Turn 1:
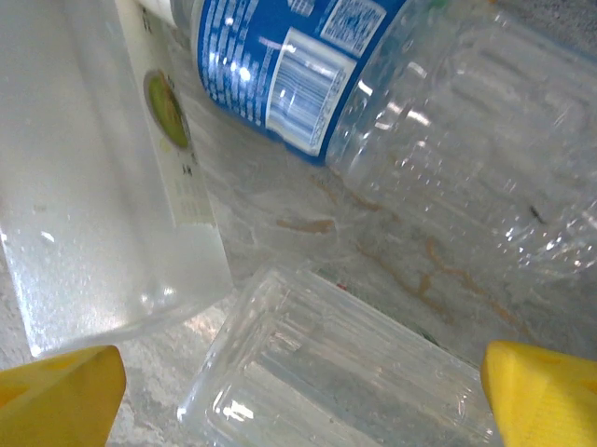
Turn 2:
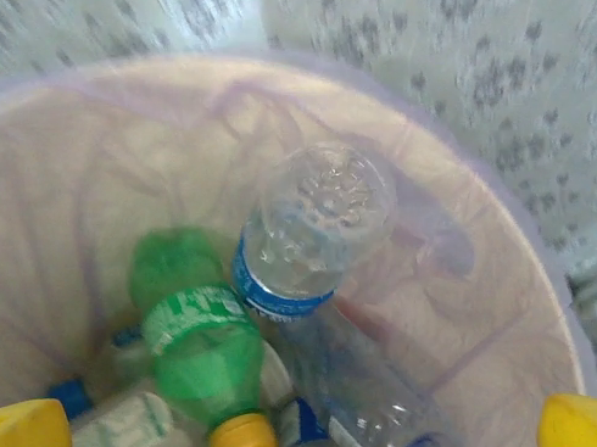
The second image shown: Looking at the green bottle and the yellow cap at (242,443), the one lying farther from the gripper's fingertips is the green bottle.
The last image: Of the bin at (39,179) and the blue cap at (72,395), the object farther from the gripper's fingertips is the blue cap.
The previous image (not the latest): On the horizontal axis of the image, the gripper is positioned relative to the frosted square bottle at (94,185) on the right.
